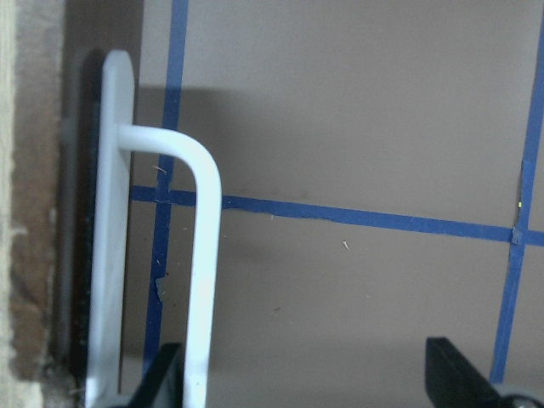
Aiming the tool tip at the white handle at [205, 256] without moving forward requires 3.9 centimetres left and 3.9 centimetres up.
